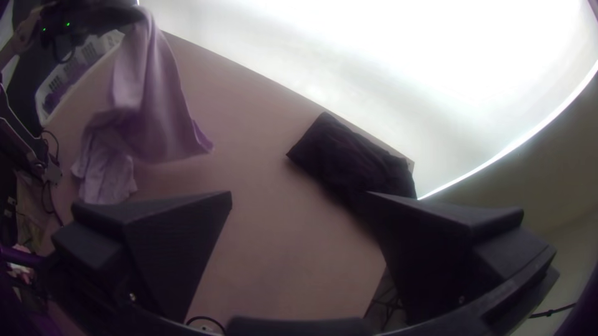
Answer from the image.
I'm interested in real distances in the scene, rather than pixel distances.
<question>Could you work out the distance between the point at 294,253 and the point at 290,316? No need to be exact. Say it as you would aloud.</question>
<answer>fifteen centimetres</answer>
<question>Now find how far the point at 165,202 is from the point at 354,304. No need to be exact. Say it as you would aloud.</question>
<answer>fifty centimetres</answer>
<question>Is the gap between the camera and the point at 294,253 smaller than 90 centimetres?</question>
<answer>yes</answer>
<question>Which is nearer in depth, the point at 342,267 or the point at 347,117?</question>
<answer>the point at 342,267</answer>
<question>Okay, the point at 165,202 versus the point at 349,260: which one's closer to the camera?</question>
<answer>the point at 165,202</answer>
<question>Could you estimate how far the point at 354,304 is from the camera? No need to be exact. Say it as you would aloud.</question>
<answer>thirty-eight centimetres</answer>
